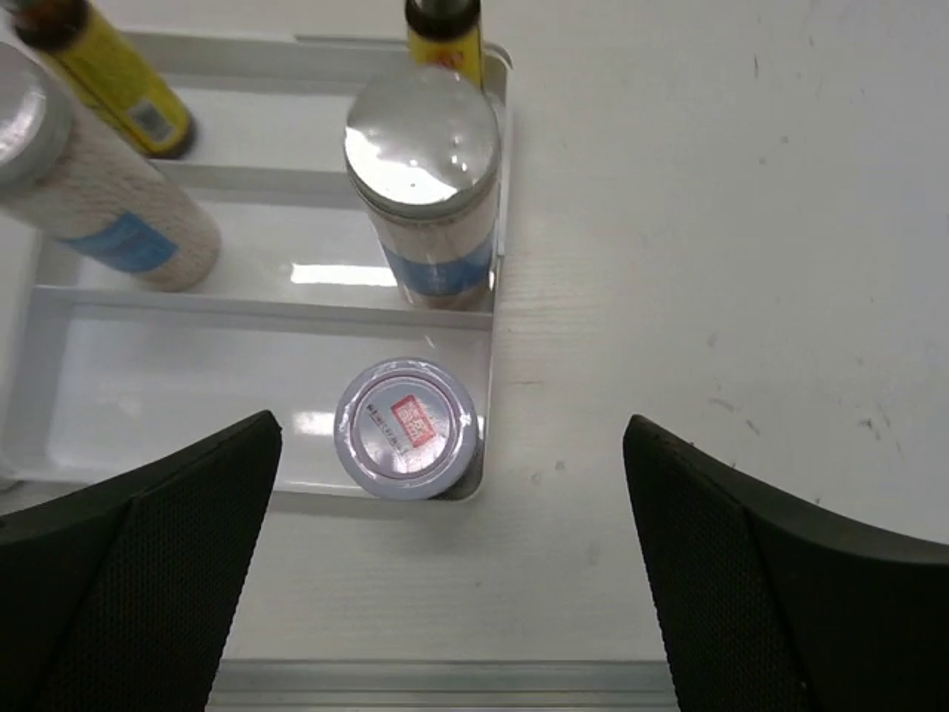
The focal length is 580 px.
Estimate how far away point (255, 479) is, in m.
0.13
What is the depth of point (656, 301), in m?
0.36
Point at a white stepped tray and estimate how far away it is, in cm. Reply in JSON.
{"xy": [129, 371], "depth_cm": 35.1}
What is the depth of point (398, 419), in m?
0.25
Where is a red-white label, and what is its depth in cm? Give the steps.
Pixel: (409, 414)
Edges: (402, 400), (427, 441)
Size in pixels = √((427 − 402)² + (441 − 400)²) = 48 px
Physical size ≈ 2.0 cm
Depth = focal length × physical size / size in pixels = 580 × 2.0 / 48 = 24.2 cm
